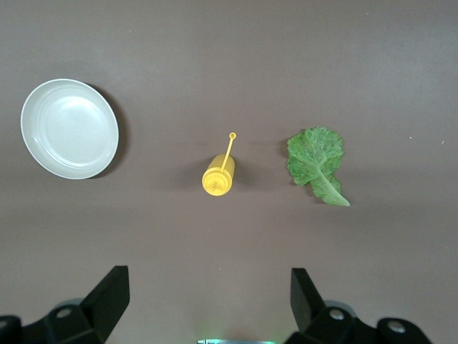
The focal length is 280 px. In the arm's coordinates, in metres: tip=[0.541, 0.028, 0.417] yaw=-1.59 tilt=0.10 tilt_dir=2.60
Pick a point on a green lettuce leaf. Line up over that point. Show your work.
Green lettuce leaf: at (315, 152)
Spot straight below the gripper: (231, 172)
Gap right in the picture ≈ 0.162 m
Gap up in the picture ≈ 0.021 m
Picture right, in the arm's axes = (cos(yaw), sin(yaw)) = (cos(-1.59), sin(-1.59)) = (-0.019, -1.000)
Picture up, in the arm's axes = (-sin(yaw), cos(yaw)) = (1.000, -0.019)
Move = gap right × picture right + gap up × picture up = 0.162 × (-0.019, -1.000) + 0.021 × (1.000, -0.019) = (0.018, -0.162) m
New position = tip + move = (0.541, 0.028) + (0.018, -0.162) = (0.559, -0.134) m
Length of the move = √(0.018² + (-0.162)²) = 0.163 m
Lined up before the move (within 0.02 m)? 0.163 ≥ 0.02, so no
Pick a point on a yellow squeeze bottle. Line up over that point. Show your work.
Yellow squeeze bottle: at (217, 179)
Spot straight below the gripper: (231, 172)
Gap right in the picture ≈ -0.021 m
Gap up in the picture ≈ -0.004 m
Picture right, in the arm's axes = (cos(yaw), sin(yaw)) = (cos(-1.59), sin(-1.59)) = (-0.019, -1.000)
Picture up, in the arm's axes = (-sin(yaw), cos(yaw)) = (1.000, -0.019)
Move = gap right × picture right + gap up × picture up = -0.021 × (-0.019, -1.000) + (-0.004) × (1.000, -0.019) = (-0.004, 0.021) m
New position = tip + move = (0.541, 0.028) + (-0.004, 0.021) = (0.537, 0.049) m
Length of the move = √((-0.004)² + 0.021²) = 0.021 m
Lined up before the move (within 0.02 m)? 0.021 ≥ 0.02, so no
